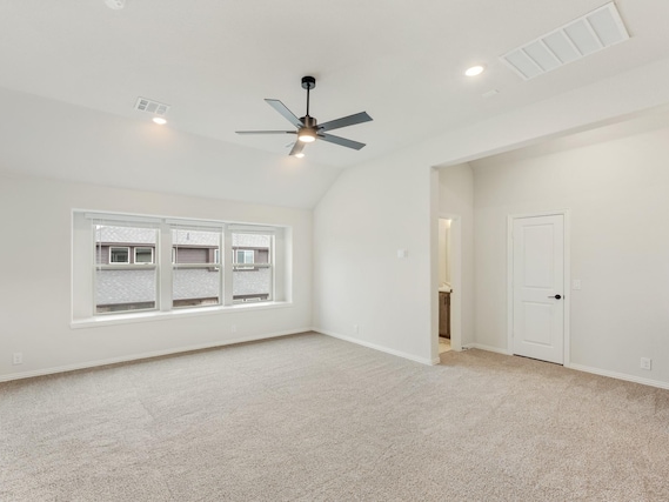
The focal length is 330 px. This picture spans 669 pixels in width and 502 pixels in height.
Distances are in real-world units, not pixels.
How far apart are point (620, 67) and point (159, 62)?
3.94 metres

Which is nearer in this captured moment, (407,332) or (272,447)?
(272,447)

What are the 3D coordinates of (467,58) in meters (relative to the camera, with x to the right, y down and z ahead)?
(1.08, -1.58, 2.80)

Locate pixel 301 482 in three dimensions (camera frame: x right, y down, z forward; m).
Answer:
(-0.22, 1.54, 2.21)

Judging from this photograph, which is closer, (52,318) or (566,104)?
(566,104)

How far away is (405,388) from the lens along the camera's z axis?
12.6ft

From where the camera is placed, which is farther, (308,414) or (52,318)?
(52,318)

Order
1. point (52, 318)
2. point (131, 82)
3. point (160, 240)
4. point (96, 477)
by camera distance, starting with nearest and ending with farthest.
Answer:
point (96, 477) → point (131, 82) → point (52, 318) → point (160, 240)

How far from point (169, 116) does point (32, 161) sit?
1.76 meters

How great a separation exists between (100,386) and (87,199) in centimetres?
243

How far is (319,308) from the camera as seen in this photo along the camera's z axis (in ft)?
21.8

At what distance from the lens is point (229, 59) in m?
2.71

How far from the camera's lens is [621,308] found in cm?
427

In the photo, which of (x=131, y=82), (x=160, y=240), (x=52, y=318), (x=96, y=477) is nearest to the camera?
(x=96, y=477)

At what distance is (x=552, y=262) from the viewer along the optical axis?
4.87m

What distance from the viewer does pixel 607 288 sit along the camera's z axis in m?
4.39

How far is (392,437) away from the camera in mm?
2779

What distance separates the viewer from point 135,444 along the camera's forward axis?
259 cm

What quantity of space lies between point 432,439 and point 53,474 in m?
2.78

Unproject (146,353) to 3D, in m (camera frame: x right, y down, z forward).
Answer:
(-2.77, 1.50, 4.79)

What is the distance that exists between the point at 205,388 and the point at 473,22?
4207mm

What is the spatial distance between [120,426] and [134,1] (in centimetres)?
329

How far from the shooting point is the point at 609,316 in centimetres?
436
